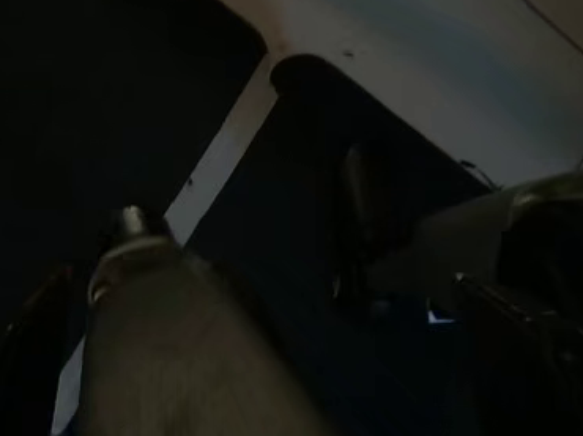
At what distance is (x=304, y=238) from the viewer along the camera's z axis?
1.936 ft

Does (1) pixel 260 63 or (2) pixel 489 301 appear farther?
(1) pixel 260 63

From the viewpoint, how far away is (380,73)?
59.1 centimetres

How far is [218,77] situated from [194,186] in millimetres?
95

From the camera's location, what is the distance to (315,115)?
1.911ft

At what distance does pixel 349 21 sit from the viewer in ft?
1.893

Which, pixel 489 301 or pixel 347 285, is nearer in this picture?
pixel 489 301

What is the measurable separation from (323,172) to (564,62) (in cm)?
26.3

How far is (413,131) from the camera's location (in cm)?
61.1

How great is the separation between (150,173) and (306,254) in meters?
0.162

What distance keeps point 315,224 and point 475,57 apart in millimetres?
216

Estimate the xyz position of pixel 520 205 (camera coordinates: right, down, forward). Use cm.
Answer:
(11.9, -0.6, 34.5)

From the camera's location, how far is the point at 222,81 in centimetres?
53.8

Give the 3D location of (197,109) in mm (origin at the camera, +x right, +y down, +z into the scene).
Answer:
(-78, -92, 536)

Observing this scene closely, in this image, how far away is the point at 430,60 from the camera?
0.604m

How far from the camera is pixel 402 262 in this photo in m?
0.523

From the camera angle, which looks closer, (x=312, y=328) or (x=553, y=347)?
(x=553, y=347)

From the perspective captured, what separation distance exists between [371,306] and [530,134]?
23.0 centimetres

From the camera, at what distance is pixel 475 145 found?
0.631 metres

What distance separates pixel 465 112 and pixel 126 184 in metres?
0.324

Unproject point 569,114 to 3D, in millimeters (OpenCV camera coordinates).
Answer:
(273, -102, 656)
